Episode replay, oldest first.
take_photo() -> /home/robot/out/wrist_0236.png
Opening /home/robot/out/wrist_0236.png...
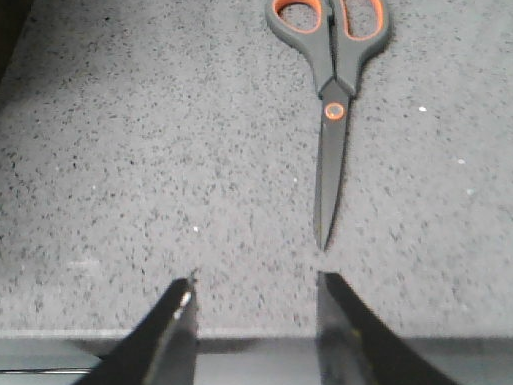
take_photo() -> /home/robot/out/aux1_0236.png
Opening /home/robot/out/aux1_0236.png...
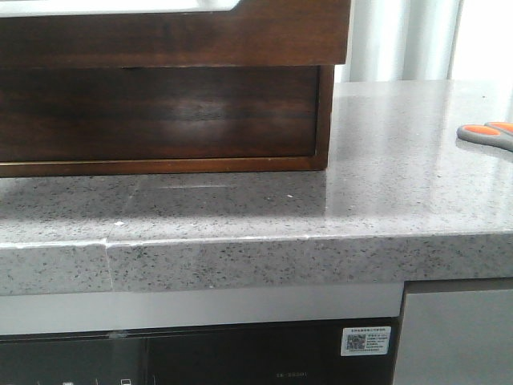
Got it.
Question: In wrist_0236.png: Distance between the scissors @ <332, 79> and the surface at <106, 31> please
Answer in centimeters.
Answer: 15.9 cm

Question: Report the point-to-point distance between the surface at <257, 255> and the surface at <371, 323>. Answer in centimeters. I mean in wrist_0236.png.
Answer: 15.5 cm

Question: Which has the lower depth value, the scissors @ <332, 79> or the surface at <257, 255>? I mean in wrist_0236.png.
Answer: The surface at <257, 255>

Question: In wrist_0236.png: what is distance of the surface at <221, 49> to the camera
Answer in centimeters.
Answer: 31.4 cm

